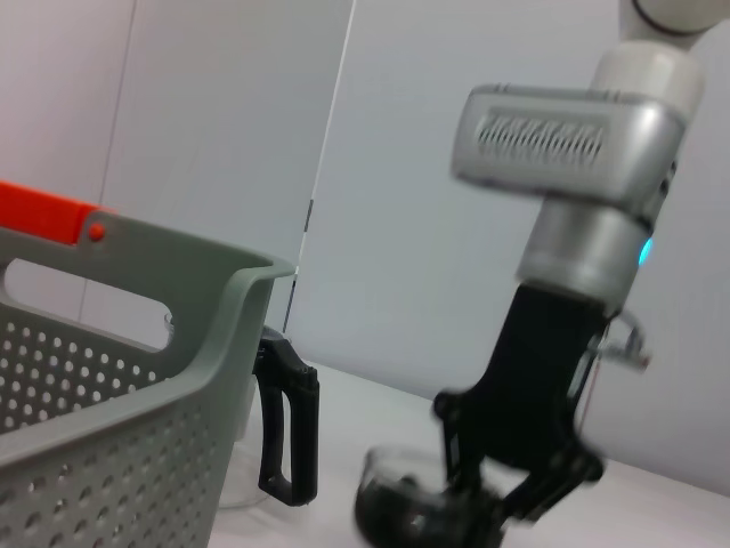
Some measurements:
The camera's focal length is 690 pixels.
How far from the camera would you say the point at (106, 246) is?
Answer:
359 millimeters
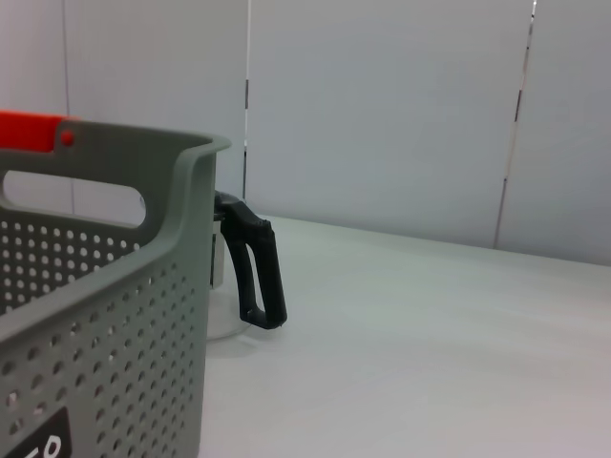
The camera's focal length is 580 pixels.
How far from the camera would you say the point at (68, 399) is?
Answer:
207 millimeters
